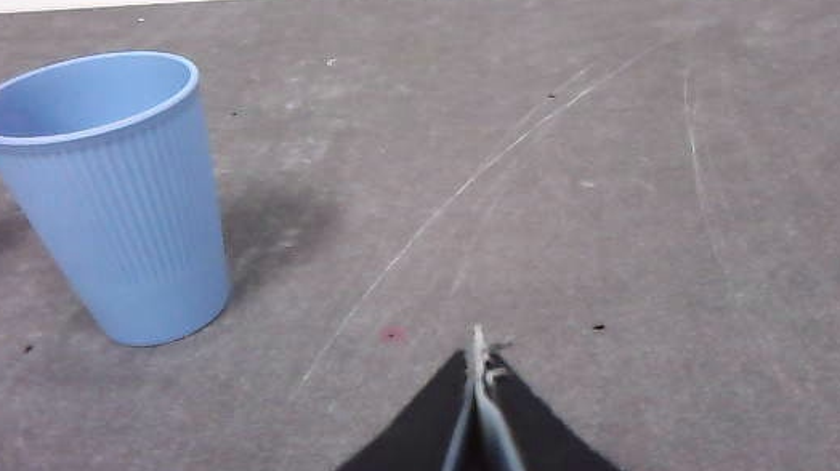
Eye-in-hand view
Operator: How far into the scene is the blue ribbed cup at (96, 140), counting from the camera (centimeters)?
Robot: 25.5 centimeters.
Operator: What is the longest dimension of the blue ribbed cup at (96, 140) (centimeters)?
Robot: 12.2 centimeters.
